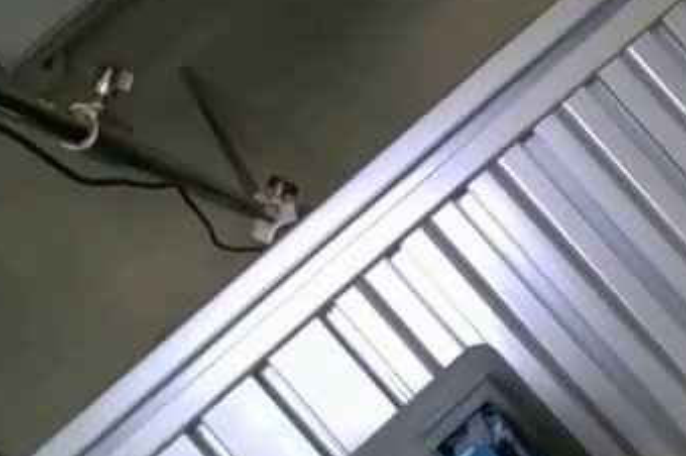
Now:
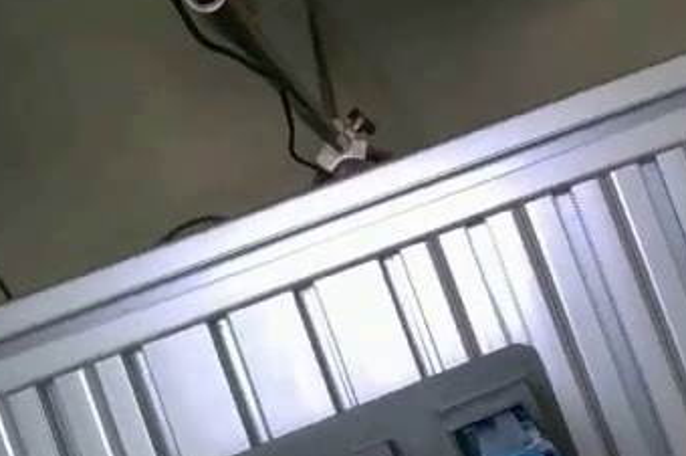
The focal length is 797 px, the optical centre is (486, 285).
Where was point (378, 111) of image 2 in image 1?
[297, 169]
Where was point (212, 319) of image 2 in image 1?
[190, 428]
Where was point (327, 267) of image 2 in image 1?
[276, 340]
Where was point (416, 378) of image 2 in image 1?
[393, 411]
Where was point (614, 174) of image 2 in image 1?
[501, 160]
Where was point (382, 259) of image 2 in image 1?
[322, 315]
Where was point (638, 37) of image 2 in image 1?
[513, 9]
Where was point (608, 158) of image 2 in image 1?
[491, 147]
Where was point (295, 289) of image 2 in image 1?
[254, 372]
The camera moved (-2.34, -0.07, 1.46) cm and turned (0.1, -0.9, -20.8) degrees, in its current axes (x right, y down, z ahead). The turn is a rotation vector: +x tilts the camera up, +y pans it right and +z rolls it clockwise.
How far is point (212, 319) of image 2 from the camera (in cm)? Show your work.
Match in image 1: (190, 428)
Lens distortion: small
Without the rotation = (190, 428) rotated by (-0.1, 0.9, 20.8) degrees = (172, 317)
Shift in x = 172 - 212 = -40 px
Pixels from centre = 172 - 486 = -314 px
Depth = (focal length * move right - pixels from centre * move ahead) / shift = (797 * (-2.34) - (-314) * 1.46) / (-40) = (-1864.98 - (-458.44)) / (-40) = -1406.54 / (-40) = 35.2 cm
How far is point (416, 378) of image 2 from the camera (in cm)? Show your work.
Match in image 1: (393, 411)
Lens distortion: small
Without the rotation = (393, 411) rotated by (-0.1, 0.9, 20.8) degrees = (367, 373)
Shift in x = 367 - 416 = -49 px
Pixels from centre = 367 - 486 = -119 px
Depth = (focal length * move right - pixels from centre * move ahead) / shift = (797 * (-2.34) - (-119) * 1.46) / (-49) = (-1864.98 - (-173.74)) / (-49) = -1691.24 / (-49) = 34.5 cm
